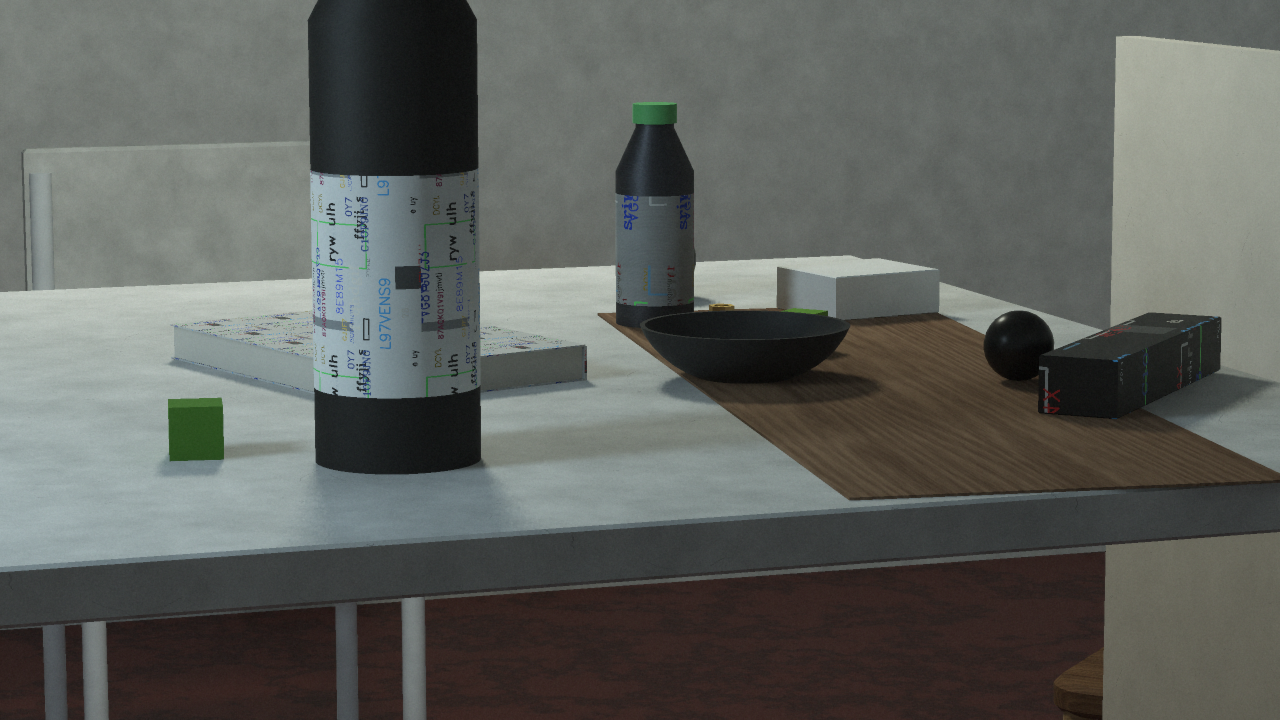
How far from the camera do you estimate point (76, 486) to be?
1.640 meters

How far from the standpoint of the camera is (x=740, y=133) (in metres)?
5.373

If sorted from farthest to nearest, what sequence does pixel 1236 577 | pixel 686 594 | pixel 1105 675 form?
pixel 686 594, pixel 1105 675, pixel 1236 577

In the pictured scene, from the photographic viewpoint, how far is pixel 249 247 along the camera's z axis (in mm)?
4116

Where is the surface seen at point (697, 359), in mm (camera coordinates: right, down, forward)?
(34, 0, 1931)

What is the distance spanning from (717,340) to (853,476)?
10.92 inches

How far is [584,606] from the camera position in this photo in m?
5.274

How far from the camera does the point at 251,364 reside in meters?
1.987

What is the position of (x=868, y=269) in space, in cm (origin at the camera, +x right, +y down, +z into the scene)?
(16.0, -6.3, 225.3)

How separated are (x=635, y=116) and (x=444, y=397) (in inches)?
21.70

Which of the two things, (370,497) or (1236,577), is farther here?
(1236,577)

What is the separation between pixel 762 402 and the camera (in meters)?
1.883

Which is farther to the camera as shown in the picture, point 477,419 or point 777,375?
point 777,375

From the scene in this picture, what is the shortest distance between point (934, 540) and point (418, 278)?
11.70 inches

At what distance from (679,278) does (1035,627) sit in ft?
9.958

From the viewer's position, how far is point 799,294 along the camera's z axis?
2253mm

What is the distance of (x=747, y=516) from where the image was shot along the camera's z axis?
1564 mm

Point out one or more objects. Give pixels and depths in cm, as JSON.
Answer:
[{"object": "ball", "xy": [1017, 344], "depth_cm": 193.7}, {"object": "block", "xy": [196, 429], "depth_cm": 170.8}]
